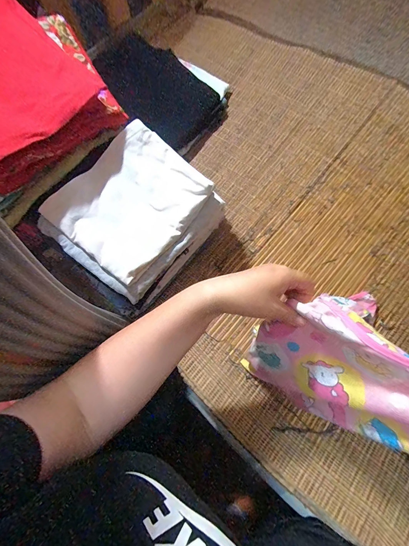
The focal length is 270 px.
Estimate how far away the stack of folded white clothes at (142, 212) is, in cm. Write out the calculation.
Edges: (180, 155), (84, 268)
Real size ~ 23.2 cm
Size in pixels = sqrt((180 - 84)**2 + (268 - 155)**2) = 148 px
Distance = focal length * real size / size in pixels = 270 * 23.2 / 148 = 42.3 cm
